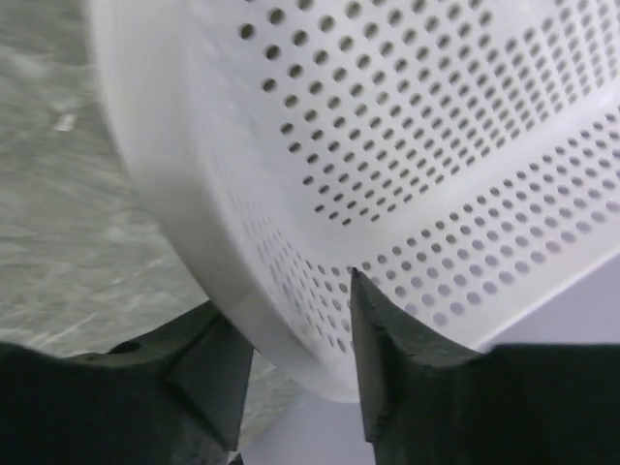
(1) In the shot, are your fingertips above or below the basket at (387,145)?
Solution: Below
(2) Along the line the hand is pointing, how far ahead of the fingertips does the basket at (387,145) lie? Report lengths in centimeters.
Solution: Approximately 7.1 cm
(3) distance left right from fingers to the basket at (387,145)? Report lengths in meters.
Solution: 0.039 m right
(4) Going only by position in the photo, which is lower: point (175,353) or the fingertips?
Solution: Point (175,353)
